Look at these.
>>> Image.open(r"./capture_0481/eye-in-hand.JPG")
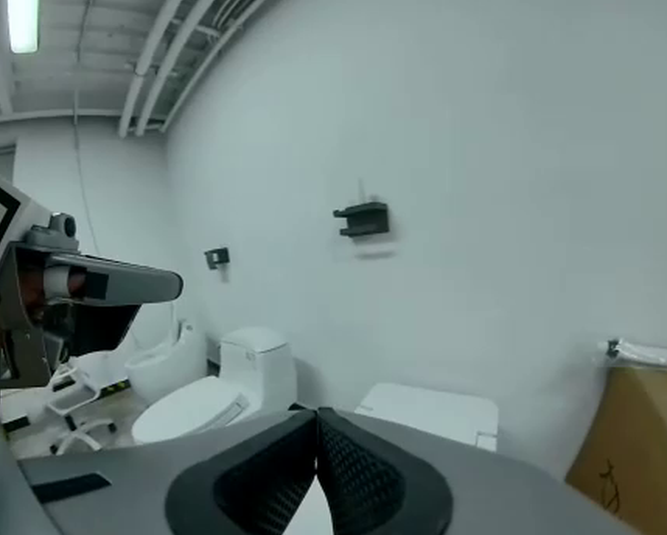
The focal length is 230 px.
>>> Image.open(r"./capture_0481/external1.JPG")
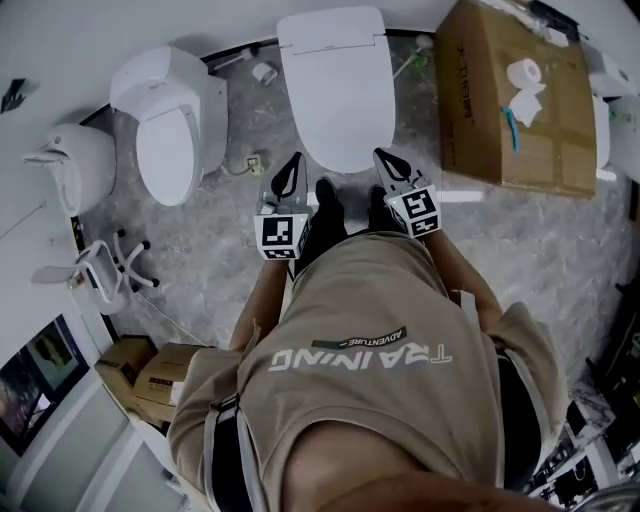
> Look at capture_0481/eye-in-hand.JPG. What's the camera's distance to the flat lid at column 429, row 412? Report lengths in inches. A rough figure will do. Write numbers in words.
twenty-two inches
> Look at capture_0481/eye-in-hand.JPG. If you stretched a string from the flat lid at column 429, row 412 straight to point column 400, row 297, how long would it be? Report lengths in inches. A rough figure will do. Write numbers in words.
fifteen inches
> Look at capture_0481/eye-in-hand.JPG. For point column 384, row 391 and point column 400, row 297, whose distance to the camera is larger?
point column 400, row 297
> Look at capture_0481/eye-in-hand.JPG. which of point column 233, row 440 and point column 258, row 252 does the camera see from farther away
point column 258, row 252
